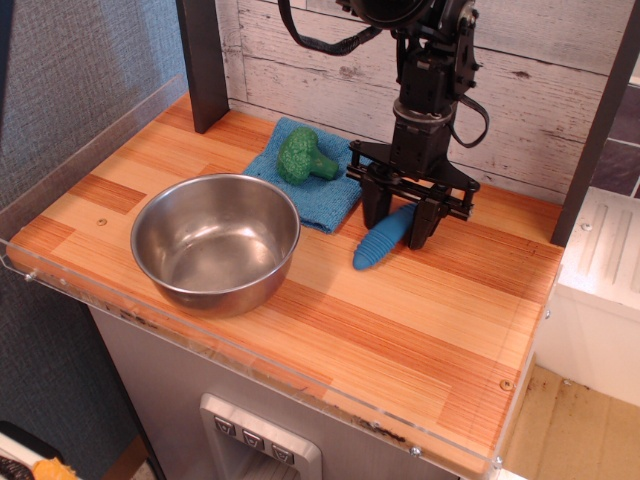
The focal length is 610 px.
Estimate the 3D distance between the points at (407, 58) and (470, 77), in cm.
4.9
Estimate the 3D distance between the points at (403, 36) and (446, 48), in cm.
4.0
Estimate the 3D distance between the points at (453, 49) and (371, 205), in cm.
13.8
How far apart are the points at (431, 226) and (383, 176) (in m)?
0.054
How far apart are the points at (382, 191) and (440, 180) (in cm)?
5.5
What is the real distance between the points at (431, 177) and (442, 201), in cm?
1.9
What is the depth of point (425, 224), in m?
0.451
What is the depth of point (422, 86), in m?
0.401
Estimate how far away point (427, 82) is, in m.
0.398
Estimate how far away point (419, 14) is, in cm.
30.9
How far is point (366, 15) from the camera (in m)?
0.322
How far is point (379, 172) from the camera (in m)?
0.463
